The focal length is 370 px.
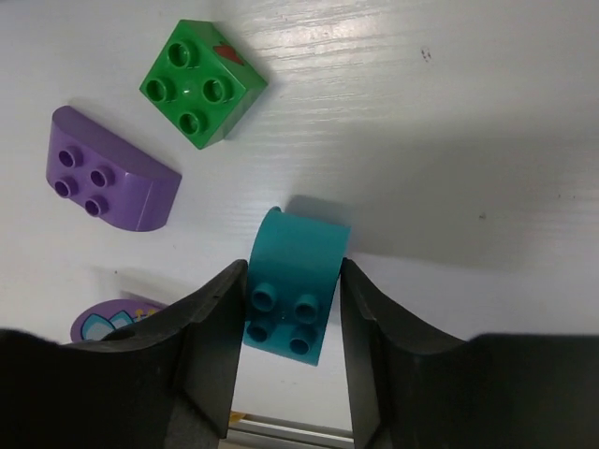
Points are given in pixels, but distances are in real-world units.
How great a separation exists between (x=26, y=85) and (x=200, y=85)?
103 millimetres

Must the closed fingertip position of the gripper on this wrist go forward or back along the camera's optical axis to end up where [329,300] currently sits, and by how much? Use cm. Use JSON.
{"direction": "back", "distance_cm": 2.1}

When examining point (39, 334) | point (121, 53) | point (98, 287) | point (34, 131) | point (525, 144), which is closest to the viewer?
point (525, 144)

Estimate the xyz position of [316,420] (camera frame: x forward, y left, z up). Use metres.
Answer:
(0.214, -0.005, -0.117)

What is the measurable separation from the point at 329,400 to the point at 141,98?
7.08 inches

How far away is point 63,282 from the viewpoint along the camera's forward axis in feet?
0.730

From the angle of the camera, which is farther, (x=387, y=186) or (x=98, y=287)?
(x=98, y=287)

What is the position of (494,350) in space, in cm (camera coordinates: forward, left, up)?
(3.3, -1.7, -1.2)

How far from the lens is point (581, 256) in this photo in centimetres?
13.3

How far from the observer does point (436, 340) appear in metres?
0.071

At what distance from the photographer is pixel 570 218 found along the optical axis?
0.421ft

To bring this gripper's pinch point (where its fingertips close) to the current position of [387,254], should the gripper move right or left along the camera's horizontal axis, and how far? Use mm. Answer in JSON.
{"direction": "right", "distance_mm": 39}

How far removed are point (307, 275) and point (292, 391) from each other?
0.369 feet

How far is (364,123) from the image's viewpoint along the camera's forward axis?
134 millimetres

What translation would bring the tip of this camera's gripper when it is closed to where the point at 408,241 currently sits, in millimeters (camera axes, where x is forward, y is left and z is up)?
(0, -47, 11)

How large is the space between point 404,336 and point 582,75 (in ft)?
0.327

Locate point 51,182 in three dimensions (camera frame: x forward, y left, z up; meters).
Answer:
(0.165, 0.116, 0.018)

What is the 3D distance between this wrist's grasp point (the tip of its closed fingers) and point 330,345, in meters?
0.059

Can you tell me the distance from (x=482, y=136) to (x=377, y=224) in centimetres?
5.0

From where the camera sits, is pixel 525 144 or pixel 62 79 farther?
pixel 62 79

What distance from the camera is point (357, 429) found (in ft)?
0.311

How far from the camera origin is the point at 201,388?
83mm

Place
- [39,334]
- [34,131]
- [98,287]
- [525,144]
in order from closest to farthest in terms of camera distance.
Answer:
[525,144] → [34,131] → [98,287] → [39,334]

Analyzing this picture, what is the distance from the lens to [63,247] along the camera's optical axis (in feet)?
0.686

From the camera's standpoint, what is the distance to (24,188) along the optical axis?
19.7cm

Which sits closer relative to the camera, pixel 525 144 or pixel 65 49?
pixel 525 144

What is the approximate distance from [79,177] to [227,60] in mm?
87
